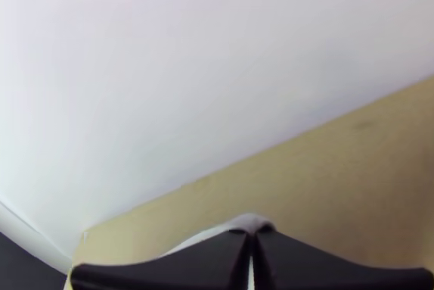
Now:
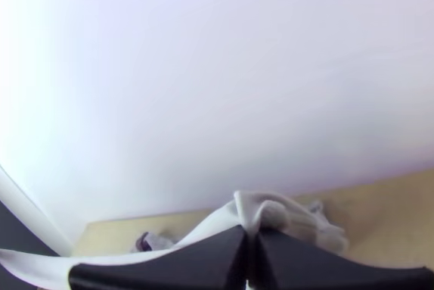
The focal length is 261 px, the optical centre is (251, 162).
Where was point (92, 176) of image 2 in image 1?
[69, 174]
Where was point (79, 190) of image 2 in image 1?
[62, 195]
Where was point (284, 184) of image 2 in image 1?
[278, 126]
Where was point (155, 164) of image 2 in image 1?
[125, 138]
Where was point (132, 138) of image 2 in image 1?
[94, 112]
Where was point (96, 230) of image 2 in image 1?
[89, 237]
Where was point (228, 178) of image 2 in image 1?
[209, 133]
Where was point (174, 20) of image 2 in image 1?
out of view
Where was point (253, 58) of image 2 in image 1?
out of view
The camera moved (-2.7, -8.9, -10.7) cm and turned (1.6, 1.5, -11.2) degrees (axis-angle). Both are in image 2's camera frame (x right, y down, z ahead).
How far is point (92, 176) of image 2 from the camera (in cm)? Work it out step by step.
In image 1: (69, 174)
Lens distortion: too large to triangulate
Depth ~ 64.0 cm
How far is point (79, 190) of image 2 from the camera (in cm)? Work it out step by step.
In image 1: (62, 195)
Lens distortion: too large to triangulate
Depth ~ 69.9 cm
